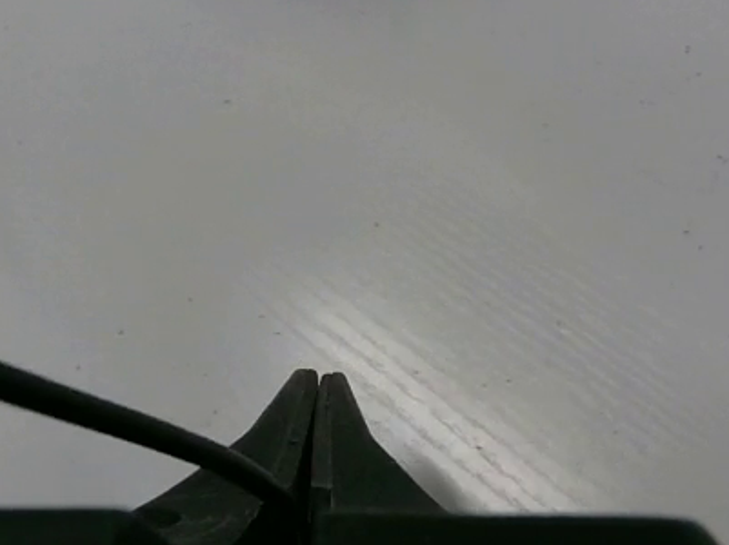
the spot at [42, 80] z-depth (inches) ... 11.2
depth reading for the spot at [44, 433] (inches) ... 8.5
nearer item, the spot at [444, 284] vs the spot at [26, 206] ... spot at [444, 284]
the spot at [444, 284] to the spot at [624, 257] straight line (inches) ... 1.8
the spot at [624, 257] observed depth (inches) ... 7.2
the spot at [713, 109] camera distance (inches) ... 7.6
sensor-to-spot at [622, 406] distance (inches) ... 6.6
